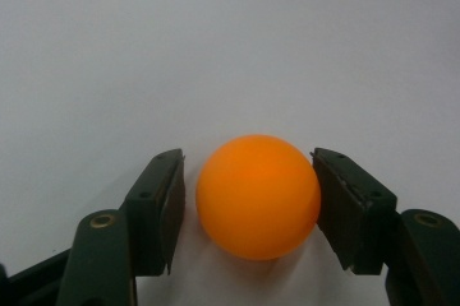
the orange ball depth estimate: 0.066 metres.
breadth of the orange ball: 0.033 metres.
